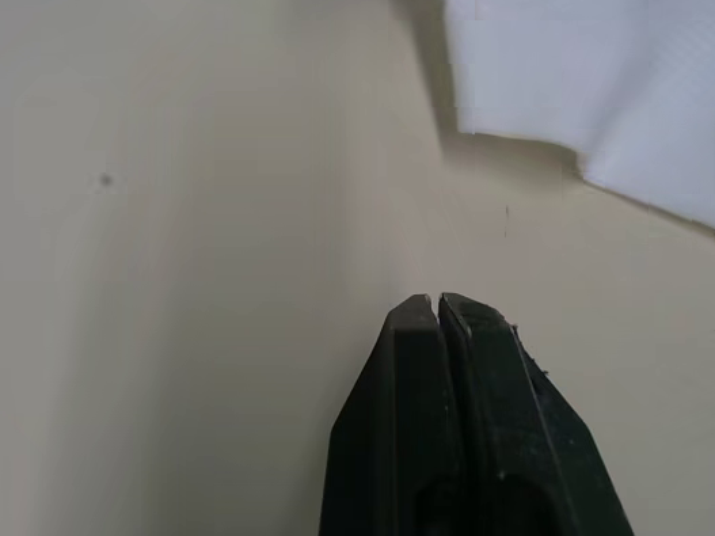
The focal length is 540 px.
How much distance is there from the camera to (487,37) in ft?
0.474

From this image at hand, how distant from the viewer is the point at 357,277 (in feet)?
0.494

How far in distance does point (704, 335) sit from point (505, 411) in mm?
108

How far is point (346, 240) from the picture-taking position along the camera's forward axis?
0.156 metres

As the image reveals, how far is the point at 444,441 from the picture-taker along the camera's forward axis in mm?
60

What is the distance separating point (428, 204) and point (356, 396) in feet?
0.327

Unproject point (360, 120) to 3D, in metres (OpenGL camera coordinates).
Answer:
(0.001, 0.049, -0.176)

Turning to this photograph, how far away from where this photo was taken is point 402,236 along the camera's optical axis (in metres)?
0.156

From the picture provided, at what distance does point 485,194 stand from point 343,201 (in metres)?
0.043

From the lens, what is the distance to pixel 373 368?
0.234ft

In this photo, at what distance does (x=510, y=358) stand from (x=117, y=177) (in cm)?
14.7

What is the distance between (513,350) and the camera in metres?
0.071

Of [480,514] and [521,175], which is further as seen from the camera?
[521,175]

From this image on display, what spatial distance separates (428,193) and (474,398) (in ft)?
0.343

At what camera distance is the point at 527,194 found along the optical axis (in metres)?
0.159

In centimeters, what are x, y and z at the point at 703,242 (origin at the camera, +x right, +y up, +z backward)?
(10.2, 0.8, -15.1)

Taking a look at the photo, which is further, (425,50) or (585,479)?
(425,50)

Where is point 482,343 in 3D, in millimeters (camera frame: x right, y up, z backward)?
(17, -10, -71)

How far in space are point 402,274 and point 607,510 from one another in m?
0.099

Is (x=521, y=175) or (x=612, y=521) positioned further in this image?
(x=521, y=175)

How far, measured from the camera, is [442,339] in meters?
0.074
